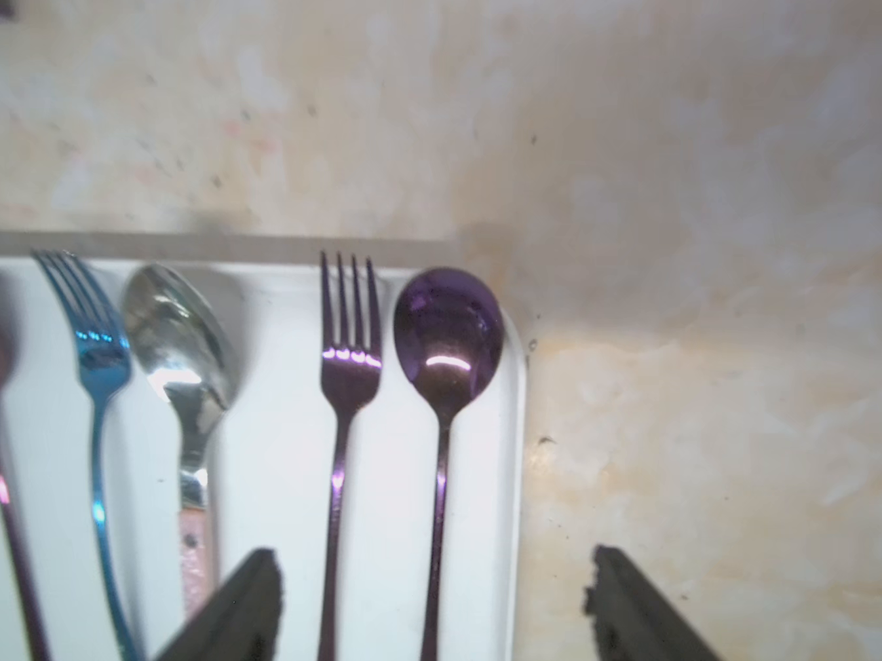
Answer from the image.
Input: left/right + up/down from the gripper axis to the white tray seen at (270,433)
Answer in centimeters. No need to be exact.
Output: Left 7 cm, then down 4 cm.
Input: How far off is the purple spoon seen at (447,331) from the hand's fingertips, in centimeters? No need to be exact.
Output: Roughly 6 cm.
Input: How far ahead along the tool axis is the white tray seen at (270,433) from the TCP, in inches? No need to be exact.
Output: Roughly 3 in.
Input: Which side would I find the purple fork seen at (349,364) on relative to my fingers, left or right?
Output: Left.
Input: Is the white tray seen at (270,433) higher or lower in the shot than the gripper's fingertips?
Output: Higher.
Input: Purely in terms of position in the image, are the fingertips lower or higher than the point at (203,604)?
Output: Higher.
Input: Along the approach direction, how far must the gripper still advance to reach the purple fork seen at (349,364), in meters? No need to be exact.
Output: Roughly 0.08 m.
